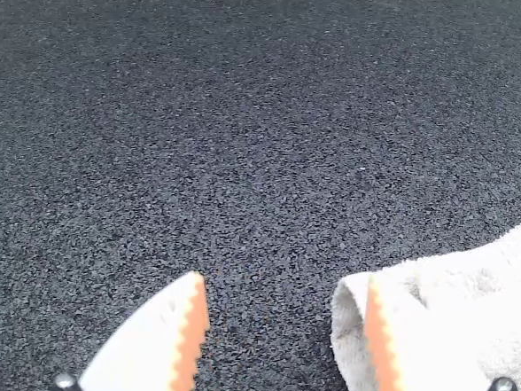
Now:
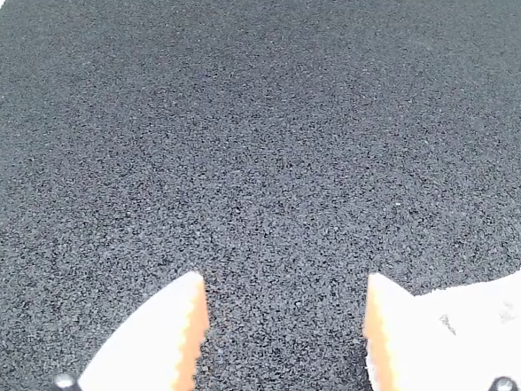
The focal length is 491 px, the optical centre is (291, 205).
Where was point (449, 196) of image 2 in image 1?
[419, 159]
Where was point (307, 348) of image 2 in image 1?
[266, 326]
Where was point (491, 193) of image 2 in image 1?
[465, 156]
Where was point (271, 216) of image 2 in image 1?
[225, 185]
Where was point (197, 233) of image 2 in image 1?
[147, 206]
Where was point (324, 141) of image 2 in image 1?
[283, 105]
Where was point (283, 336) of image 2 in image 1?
[240, 313]
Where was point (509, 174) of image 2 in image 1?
[484, 136]
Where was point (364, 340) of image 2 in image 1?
[328, 316]
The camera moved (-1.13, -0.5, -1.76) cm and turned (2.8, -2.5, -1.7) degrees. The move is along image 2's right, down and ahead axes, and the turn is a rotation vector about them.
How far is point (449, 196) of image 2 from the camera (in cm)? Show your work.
In image 1: (419, 159)
Lens distortion: too large to triangulate
Depth: about 27.5 cm
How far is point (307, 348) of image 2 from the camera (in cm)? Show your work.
In image 1: (266, 326)
Lens distortion: too large to triangulate
Depth: about 21.6 cm
